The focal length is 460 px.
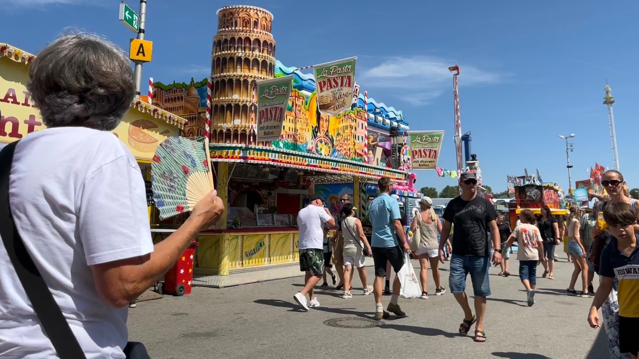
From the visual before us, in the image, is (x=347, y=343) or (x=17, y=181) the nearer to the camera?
(x=17, y=181)

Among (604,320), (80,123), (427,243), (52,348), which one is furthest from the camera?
(427,243)

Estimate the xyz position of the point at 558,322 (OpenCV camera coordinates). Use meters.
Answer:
(3.44, 2.06, 6.68)

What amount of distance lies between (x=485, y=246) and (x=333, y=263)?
6657 millimetres

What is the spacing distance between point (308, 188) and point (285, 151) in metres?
6.39

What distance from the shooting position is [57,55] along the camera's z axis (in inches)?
54.8

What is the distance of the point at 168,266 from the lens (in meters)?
1.37

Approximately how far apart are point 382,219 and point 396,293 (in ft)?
3.64

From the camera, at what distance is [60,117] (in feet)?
4.54

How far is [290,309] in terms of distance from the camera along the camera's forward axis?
7523 millimetres

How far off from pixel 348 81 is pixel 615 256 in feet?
30.8

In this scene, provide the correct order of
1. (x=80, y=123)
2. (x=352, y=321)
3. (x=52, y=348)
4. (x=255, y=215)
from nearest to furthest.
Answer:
1. (x=52, y=348)
2. (x=80, y=123)
3. (x=352, y=321)
4. (x=255, y=215)

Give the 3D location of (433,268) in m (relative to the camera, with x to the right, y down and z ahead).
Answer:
(2.22, 1.74, 9.01)

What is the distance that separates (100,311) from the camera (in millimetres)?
1270

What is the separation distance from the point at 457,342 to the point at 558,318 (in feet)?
8.24

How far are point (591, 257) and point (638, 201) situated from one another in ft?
2.87

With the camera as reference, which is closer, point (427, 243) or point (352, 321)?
point (352, 321)

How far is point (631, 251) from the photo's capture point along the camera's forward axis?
3527mm

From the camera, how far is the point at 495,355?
495cm

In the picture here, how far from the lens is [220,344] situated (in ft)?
17.3

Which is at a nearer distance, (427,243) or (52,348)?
(52,348)

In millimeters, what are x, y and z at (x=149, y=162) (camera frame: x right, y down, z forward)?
(-3433, -354, 9375)

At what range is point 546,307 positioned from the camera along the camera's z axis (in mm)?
7898
